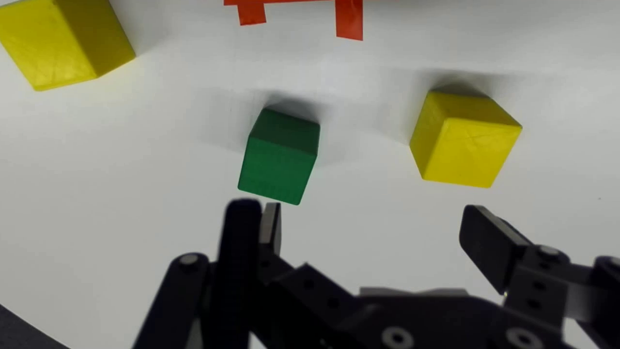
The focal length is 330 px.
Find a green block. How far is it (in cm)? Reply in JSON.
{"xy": [283, 141], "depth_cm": 23.4}
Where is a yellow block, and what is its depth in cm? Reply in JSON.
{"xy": [466, 134], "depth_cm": 21.4}
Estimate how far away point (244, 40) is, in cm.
24.0
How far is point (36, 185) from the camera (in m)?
0.335
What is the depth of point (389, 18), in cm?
22.5
